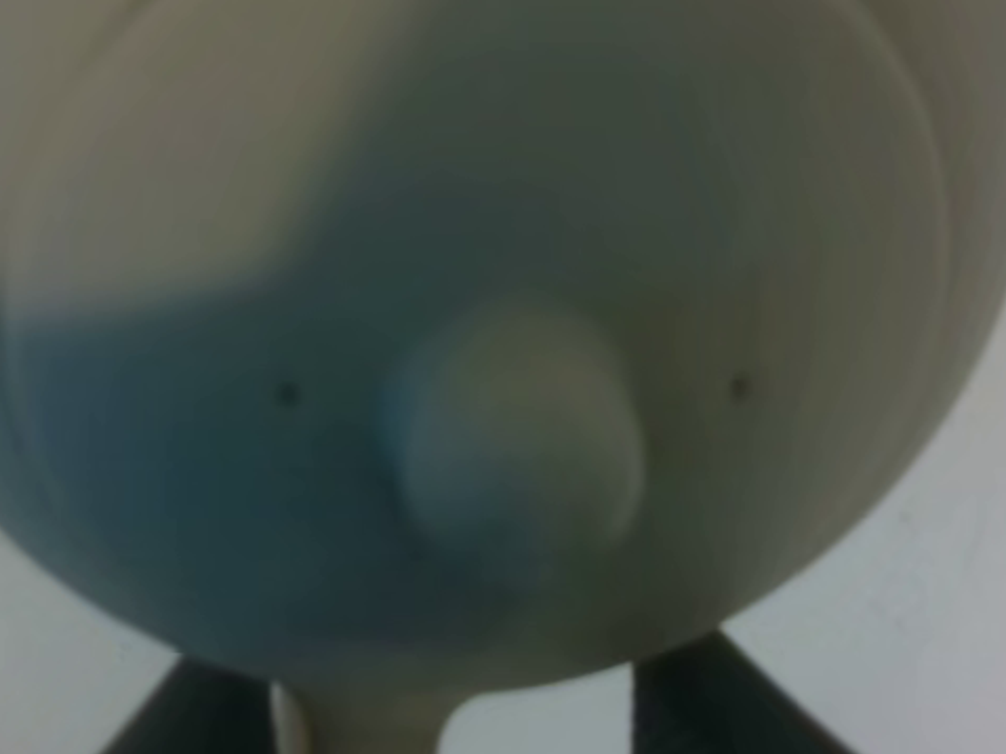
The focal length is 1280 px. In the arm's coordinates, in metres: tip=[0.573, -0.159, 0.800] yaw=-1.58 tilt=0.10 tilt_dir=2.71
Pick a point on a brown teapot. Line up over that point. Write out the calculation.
Brown teapot: at (415, 163)
Going straight down, the gripper lands at: (424, 670)
Offset right in the picture ≈ -0.002 m
Offset up in the picture ≈ 0.058 m
Picture right, in the arm's axes = (cos(yaw), sin(yaw)) = (cos(-1.58), sin(-1.58)) = (-0.009, -1.000)
Picture up, in the arm's axes = (-sin(yaw), cos(yaw)) = (1.000, -0.009)
Move = offset right × picture right + offset up × picture up = -0.002 × (-0.009, -1.000) + 0.058 × (1.000, -0.009) = (0.058, 0.001) m
Goal = tip + move = (0.573, -0.159) + (0.058, 0.001) = (0.631, -0.158) m
Length of the move = √(0.058² + 0.001²) = 0.058 m
Already lined up (within 0.02 m)? 0.058 ≥ 0.02, so no
